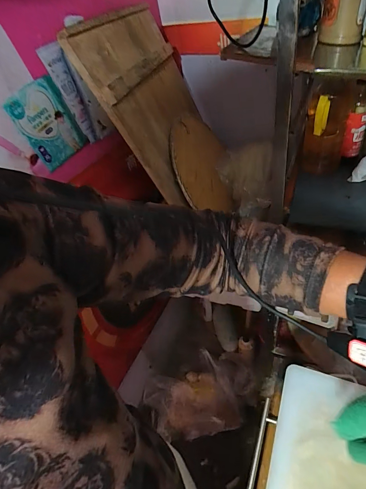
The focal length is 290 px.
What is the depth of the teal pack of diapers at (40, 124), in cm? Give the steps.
Edge pixels: (22, 86), (71, 156)
Physical size ≈ 20.3 cm
Apparent size = √((71 - 22)² + (156 - 86)²) = 85 px
Depth = focal length · physical size / apparent size = 290 · 20.3 / 85 = 69.3 cm
